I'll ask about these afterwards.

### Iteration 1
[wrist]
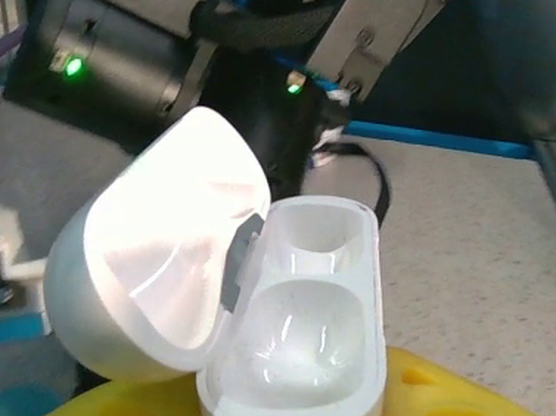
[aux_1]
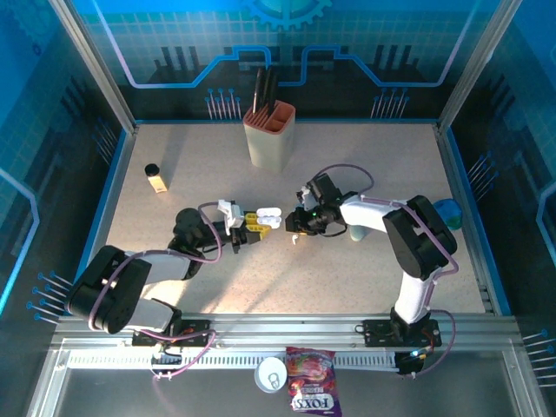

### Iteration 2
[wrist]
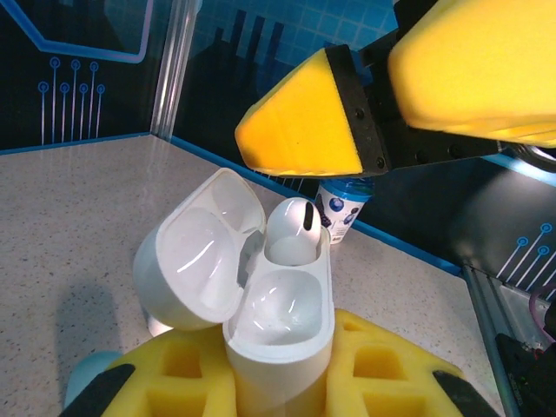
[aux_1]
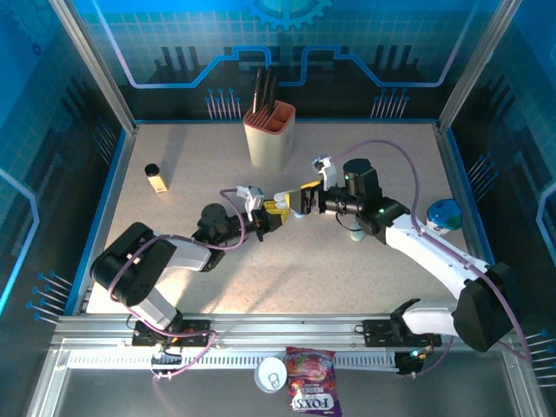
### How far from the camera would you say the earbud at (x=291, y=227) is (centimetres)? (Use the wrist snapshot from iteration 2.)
It's 8.9 centimeters away.

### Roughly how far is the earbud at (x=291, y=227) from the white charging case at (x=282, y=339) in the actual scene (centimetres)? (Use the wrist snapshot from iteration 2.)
The distance is about 3.3 centimeters.


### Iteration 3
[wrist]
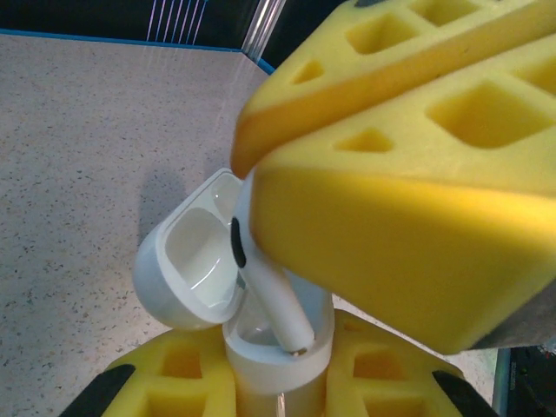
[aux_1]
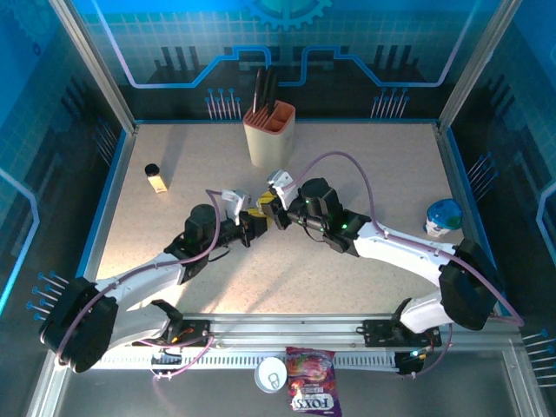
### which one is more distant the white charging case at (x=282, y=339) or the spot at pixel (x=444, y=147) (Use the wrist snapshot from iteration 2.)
The spot at pixel (x=444, y=147) is farther.

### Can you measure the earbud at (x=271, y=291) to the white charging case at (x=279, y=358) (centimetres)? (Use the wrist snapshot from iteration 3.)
About 1.2 centimeters.

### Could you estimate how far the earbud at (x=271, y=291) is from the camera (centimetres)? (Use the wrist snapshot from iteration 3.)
It's 5.3 centimeters away.

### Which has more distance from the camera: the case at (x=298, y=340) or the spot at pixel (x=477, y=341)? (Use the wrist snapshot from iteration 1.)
The spot at pixel (x=477, y=341), by depth.

